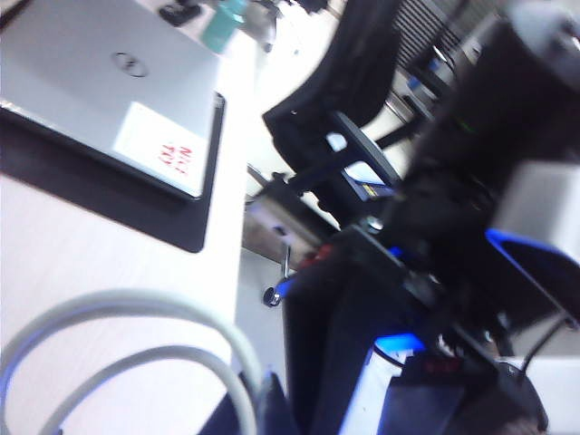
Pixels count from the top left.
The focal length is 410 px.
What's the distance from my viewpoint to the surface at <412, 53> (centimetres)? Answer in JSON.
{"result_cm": 420}

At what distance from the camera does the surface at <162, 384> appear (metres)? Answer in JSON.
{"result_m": 0.33}

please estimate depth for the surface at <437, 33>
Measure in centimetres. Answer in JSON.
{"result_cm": 409}

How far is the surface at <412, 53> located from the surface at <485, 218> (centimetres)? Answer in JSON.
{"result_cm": 449}

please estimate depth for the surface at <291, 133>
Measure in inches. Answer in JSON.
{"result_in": 52}

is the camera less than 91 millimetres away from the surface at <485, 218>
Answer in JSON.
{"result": false}

